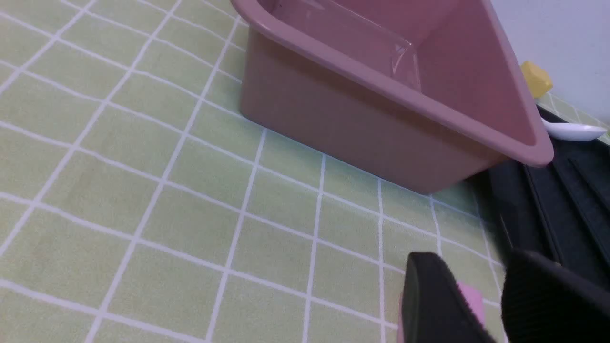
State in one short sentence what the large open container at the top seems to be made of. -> It seems to be made of plastic.
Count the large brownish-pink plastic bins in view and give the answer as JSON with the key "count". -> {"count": 1}
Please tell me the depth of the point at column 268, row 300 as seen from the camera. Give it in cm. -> 22.3
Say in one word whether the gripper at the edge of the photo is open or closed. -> Closed
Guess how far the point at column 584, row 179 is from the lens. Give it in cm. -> 46.4
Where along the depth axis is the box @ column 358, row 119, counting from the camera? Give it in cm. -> 28.1
